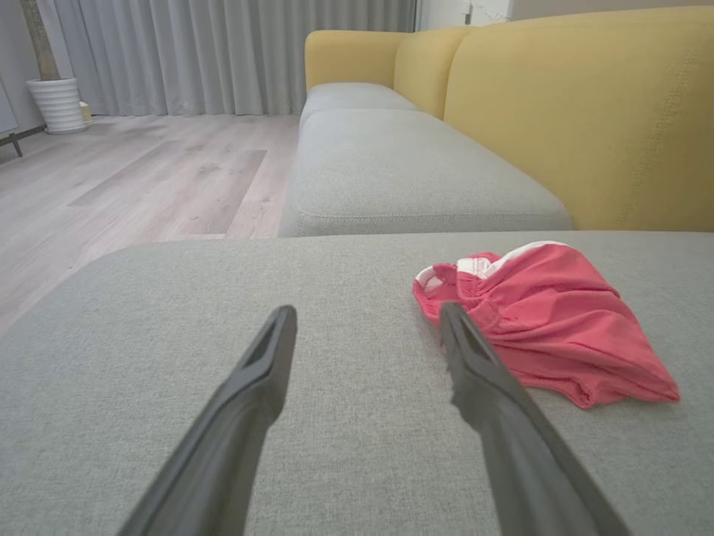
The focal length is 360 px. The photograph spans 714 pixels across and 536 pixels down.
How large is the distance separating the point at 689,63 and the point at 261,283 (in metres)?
0.70

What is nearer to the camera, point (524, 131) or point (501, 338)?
point (501, 338)

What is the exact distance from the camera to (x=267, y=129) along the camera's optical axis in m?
2.96

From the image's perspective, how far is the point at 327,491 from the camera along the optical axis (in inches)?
7.77

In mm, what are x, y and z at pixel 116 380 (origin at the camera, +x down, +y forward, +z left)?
(84, 265, 178)

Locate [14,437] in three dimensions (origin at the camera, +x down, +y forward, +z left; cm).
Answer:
(11.1, 22.7, 22.5)

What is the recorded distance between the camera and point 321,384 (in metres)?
0.26

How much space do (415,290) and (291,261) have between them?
162 mm

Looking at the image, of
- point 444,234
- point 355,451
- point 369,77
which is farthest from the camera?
point 369,77

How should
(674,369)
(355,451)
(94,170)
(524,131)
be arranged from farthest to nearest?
(94,170) > (524,131) > (674,369) > (355,451)

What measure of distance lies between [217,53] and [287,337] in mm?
3945

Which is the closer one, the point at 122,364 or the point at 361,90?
the point at 122,364

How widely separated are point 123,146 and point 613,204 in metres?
2.81

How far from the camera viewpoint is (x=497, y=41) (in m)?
1.11

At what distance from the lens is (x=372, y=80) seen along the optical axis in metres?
2.66

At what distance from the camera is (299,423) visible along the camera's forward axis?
232 mm

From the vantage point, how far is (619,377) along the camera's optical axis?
9.23 inches

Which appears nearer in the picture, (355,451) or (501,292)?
(355,451)

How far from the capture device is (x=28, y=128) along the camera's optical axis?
8.731 feet

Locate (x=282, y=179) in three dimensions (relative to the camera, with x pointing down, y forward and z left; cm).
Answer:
(-44.5, 186.5, 37.3)

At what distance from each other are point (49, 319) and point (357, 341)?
29.7 centimetres

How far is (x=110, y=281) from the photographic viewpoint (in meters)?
0.39

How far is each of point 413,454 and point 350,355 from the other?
8.9 cm
